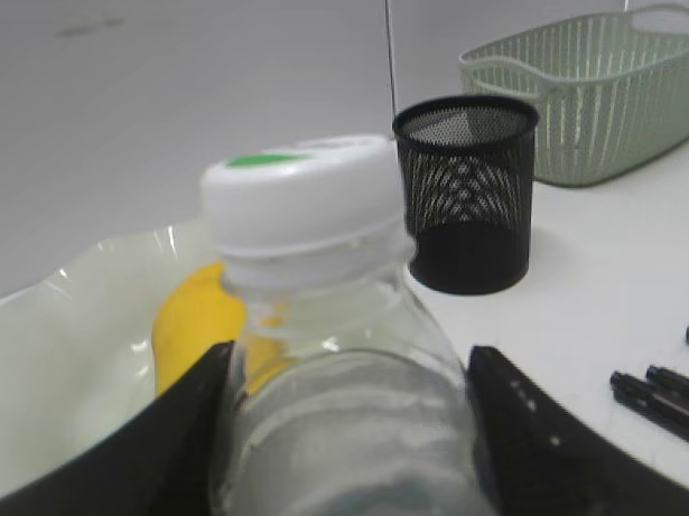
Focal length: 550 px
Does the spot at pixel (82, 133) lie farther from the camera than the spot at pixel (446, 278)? yes
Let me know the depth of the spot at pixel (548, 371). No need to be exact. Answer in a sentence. Looking through the camera, the spot at pixel (548, 371) is about 28 cm away.
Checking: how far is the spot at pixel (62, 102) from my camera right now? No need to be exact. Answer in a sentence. In camera coordinates, the spot at pixel (62, 102) has a depth of 37 cm.
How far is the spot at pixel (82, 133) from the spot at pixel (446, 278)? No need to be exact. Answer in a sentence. The spot at pixel (82, 133) and the spot at pixel (446, 278) sit about 27 cm from each other.
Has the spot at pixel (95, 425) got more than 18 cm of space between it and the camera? yes
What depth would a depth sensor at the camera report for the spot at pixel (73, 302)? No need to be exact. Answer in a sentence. Looking through the camera, the spot at pixel (73, 302) is about 31 cm away.
